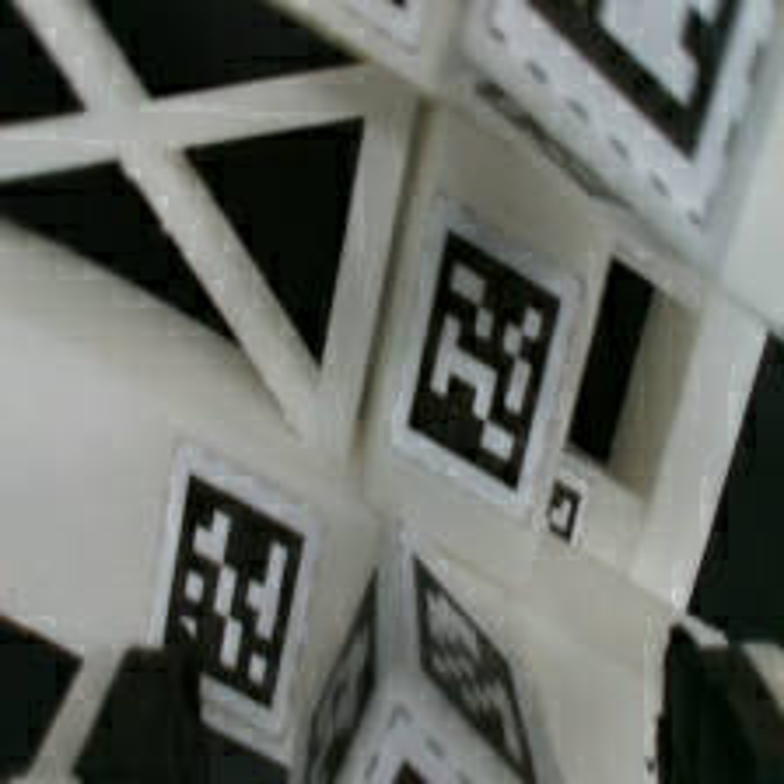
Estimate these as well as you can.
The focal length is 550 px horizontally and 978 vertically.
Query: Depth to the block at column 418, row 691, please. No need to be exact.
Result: 3 in
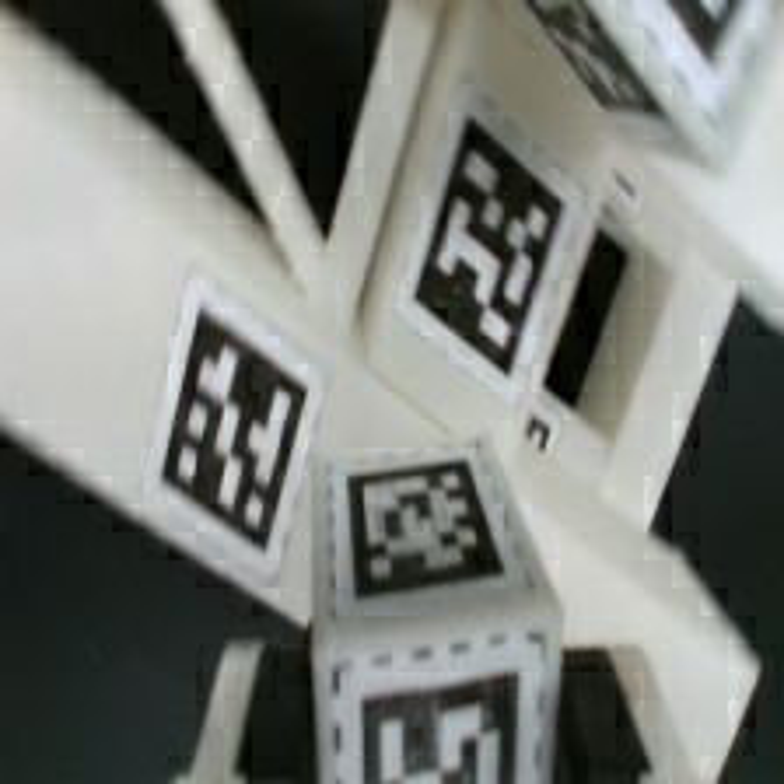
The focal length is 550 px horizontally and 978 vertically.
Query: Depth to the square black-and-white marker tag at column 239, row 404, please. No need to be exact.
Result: 4 in
